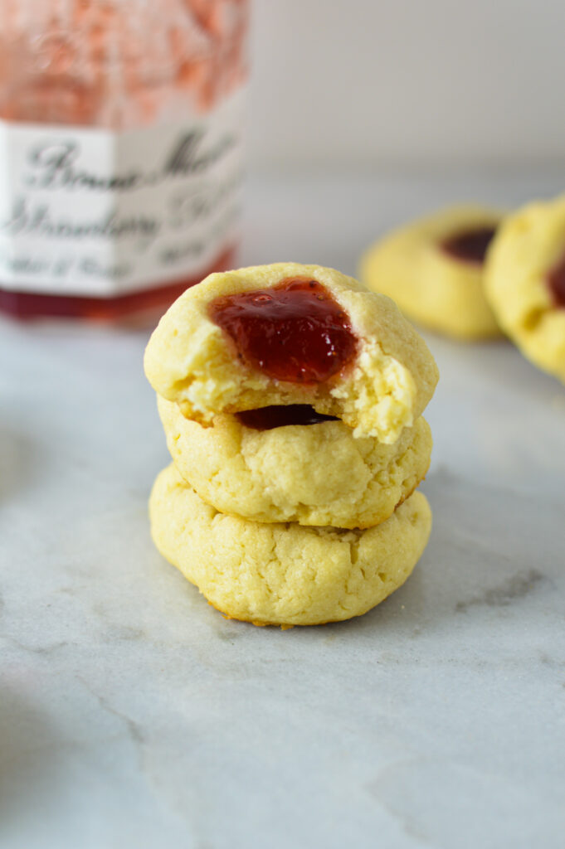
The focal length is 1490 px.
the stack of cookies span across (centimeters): 4.4
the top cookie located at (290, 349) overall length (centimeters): 4.7
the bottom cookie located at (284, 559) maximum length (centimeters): 4.5
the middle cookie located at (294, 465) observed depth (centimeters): 25.0
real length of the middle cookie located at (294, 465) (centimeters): 4.3
